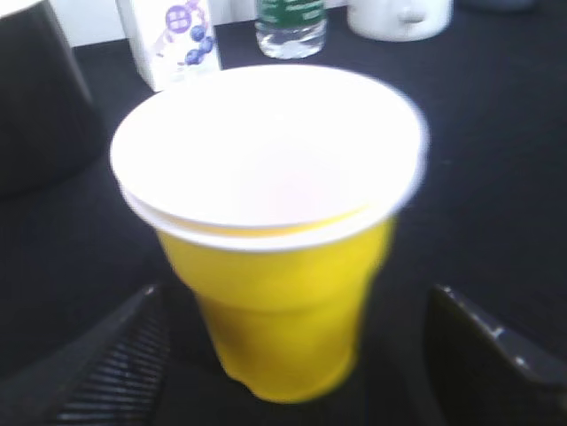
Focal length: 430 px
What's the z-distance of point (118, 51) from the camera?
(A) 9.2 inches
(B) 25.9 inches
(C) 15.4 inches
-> (C)
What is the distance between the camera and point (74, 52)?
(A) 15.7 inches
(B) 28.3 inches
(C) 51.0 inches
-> (A)
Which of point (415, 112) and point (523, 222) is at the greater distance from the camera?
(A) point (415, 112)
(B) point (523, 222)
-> (A)
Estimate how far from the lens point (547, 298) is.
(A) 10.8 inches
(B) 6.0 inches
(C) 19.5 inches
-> (B)
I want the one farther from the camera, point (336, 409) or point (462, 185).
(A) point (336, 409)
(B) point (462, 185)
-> (B)
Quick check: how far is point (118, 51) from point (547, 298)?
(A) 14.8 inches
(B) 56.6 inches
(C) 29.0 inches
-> (A)
